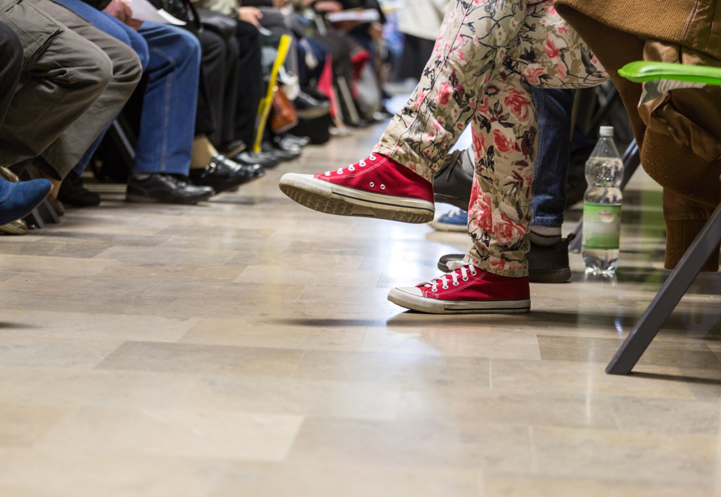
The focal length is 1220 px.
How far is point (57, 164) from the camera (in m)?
2.868
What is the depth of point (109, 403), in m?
1.744
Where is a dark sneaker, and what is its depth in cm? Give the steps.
Position in the image: (538, 261)
Edges: (438, 261), (568, 263)
Span in the image = √((568 − 438)² + (263 − 261)²) = 130 px
Physical span ≈ 26.5 cm
Depth = focal length × physical span / span in the image = 1220 × 26.5 / 130 = 248.7 cm
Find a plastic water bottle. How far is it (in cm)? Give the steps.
Position in the image: (602, 206)
Edges: (600, 273), (607, 126)
Span in the image = √((607 − 600)² + (273 − 126)²) = 147 px
Physical span ≈ 31.9 cm
Depth = focal length × physical span / span in the image = 1220 × 31.9 / 147 = 264.7 cm
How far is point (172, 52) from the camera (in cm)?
336.5
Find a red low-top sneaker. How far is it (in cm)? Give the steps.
Position in the image: (365, 191)
Edges: (280, 185), (432, 195)
Span in the image = √((432 − 280)² + (195 − 185)²) = 152 px
Physical span ≈ 24.5 cm
Depth = focal length × physical span / span in the image = 1220 × 24.5 / 152 = 196.6 cm
